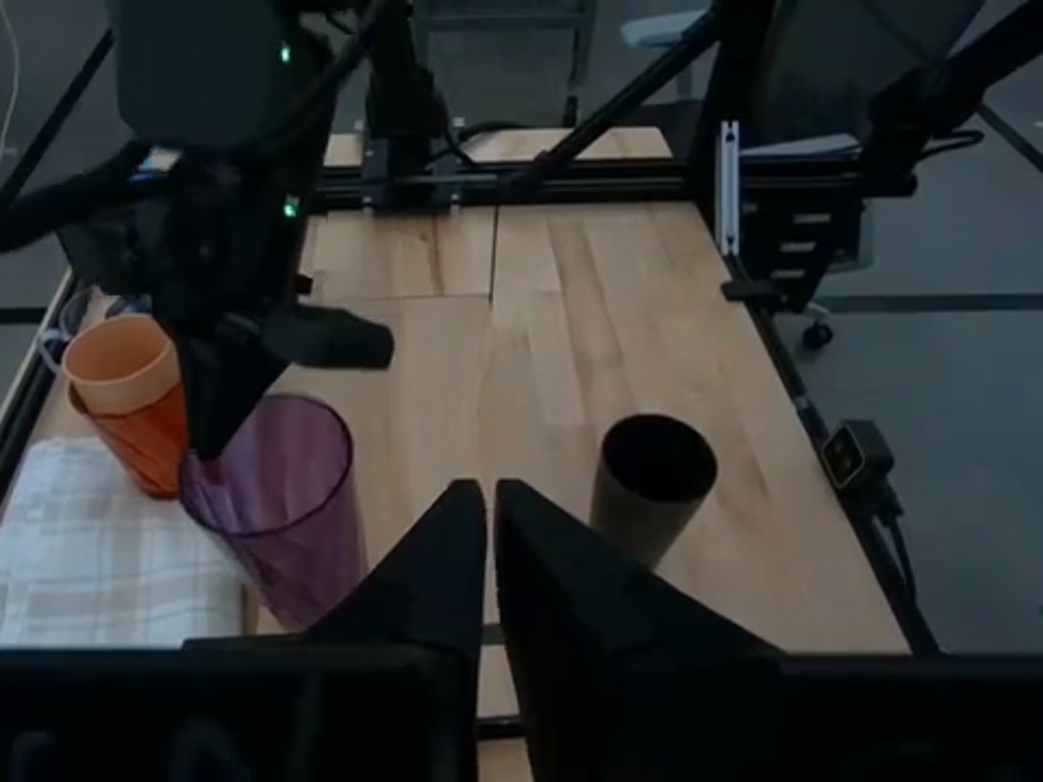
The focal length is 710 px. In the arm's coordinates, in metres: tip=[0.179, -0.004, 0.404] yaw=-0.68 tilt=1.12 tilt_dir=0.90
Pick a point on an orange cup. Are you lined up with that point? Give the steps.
Orange cup: at (131, 400)
Spot straight below the gripper: below the picture
Error right in the picture ≈ -0.227 m
Error up in the picture ≈ 0.276 m
Picture right, in the arm's axes = (cos(yaw), sin(yaw)) = (cos(-0.68), sin(-0.68)) = (0.778, -0.629)
Picture up, in the arm's axes = (-sin(yaw), cos(yaw)) = (0.629, 0.778)
Move = error right * picture right + error up * picture up = -0.227 * (0.778, -0.629) + 0.276 * (0.629, 0.778) = (-0.003, 0.358) m
New position = tip + move = (0.179, -0.004) + (-0.003, 0.358) = (0.176, 0.354) m
Distance to move = sqrt((-0.003)^2 + 0.358^2) = 0.358 m
Lined up (within 0.02 m)? 0.358 >= 0.02, so no
